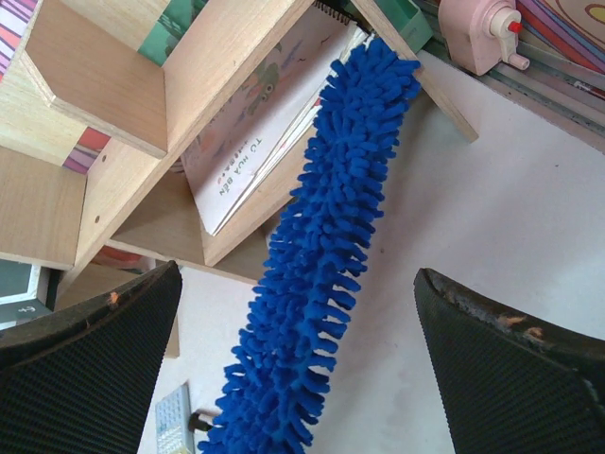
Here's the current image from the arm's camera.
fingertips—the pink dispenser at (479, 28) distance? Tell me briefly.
368 mm from the fingertips.
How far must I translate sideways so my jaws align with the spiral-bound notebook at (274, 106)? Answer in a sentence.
It's 32 mm left.
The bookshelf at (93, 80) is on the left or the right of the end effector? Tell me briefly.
Left.
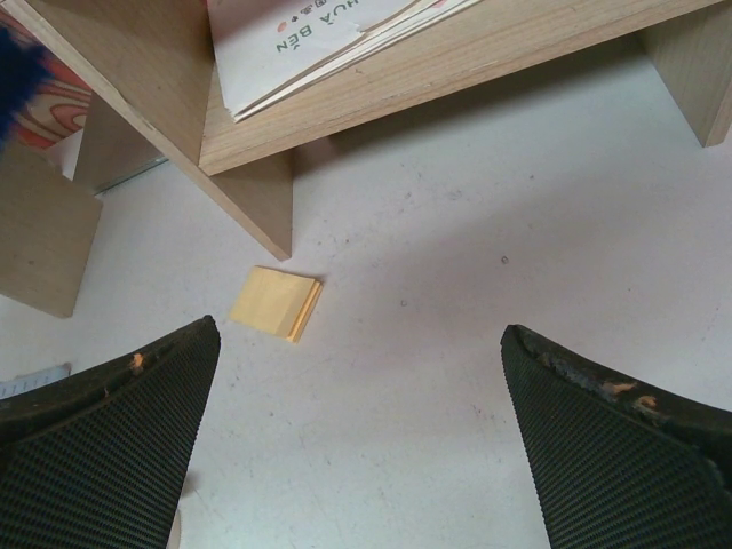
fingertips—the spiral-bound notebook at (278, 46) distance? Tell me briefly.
219 mm from the fingertips.
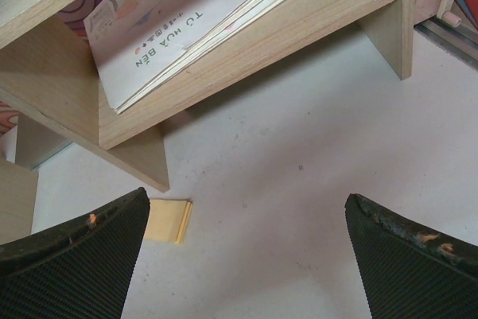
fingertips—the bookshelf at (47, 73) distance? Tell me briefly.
252 mm from the fingertips.
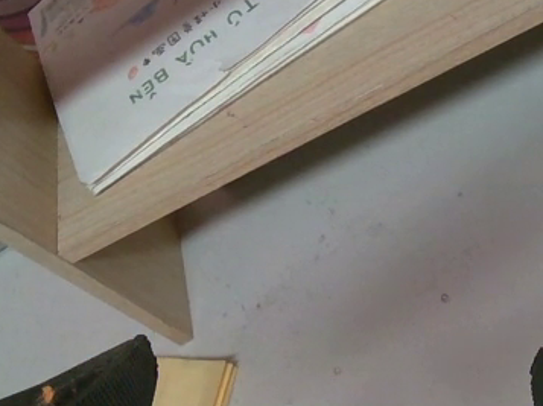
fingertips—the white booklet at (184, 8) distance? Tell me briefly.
260 mm from the fingertips.
